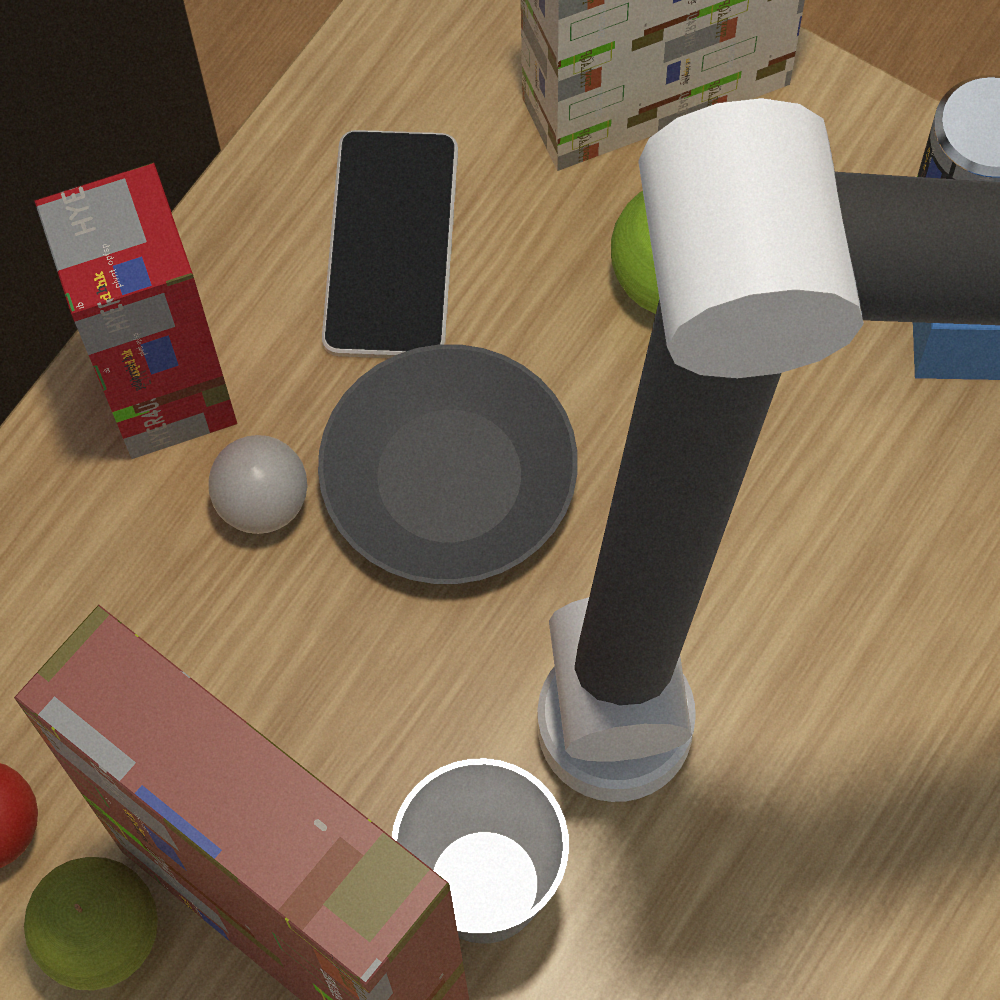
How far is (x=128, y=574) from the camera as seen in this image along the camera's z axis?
139.5cm

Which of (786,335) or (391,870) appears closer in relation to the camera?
(786,335)

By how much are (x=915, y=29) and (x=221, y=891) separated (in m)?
1.50

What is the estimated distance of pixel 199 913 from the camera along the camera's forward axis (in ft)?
4.28

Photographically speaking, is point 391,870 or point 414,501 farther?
point 414,501

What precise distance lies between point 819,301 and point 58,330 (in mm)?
1515

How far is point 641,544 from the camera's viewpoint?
40.49 inches

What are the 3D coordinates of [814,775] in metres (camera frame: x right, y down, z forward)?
(0.176, 0.154, 1.343)

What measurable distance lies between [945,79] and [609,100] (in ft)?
3.26

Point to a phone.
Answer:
(390, 243)

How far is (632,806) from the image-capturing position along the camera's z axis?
4.392 ft

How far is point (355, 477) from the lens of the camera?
4.605ft

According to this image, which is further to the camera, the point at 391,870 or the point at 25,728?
the point at 25,728

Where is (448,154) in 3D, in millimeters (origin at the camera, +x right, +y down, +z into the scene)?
(-32, -214, 1486)

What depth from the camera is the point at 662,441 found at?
93.2 centimetres

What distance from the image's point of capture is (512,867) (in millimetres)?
1323

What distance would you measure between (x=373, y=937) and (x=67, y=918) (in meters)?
0.29

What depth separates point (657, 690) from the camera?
1.22 meters
